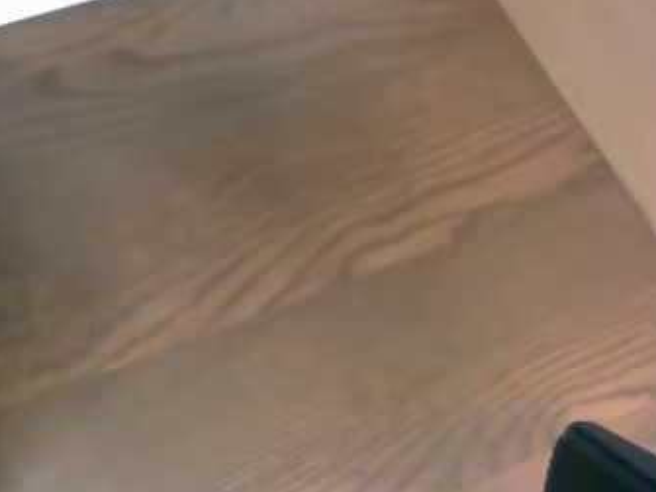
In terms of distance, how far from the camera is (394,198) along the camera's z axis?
588mm

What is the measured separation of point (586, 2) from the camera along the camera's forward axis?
61.4cm

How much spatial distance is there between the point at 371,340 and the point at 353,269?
0.202 ft

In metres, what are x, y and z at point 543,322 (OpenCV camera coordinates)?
(0.176, 0.064, 0.575)

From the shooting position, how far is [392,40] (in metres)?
0.654

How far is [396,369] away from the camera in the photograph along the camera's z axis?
0.531m

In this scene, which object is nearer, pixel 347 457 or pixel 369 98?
pixel 347 457

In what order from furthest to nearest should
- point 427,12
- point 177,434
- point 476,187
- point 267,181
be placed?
point 427,12
point 476,187
point 267,181
point 177,434

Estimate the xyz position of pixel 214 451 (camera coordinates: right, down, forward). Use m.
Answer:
(-0.086, 0.156, 0.474)

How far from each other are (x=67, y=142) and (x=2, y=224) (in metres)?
0.095

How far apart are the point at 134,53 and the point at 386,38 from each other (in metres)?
0.250

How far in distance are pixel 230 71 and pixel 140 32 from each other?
9.8 centimetres

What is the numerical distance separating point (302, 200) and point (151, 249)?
140 mm

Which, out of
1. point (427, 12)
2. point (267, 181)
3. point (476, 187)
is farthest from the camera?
point (427, 12)

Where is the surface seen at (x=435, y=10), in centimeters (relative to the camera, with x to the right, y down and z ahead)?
(10.6, -23.9, 67.8)

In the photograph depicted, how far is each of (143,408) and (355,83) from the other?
0.360 m

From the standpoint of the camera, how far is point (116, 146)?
54.8 cm

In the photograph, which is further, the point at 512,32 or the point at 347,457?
the point at 512,32

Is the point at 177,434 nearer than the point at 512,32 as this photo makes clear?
Yes

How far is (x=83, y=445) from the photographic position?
0.453 meters

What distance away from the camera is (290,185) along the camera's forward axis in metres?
0.571

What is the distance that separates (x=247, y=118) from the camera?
586 millimetres

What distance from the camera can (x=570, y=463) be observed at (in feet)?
0.316
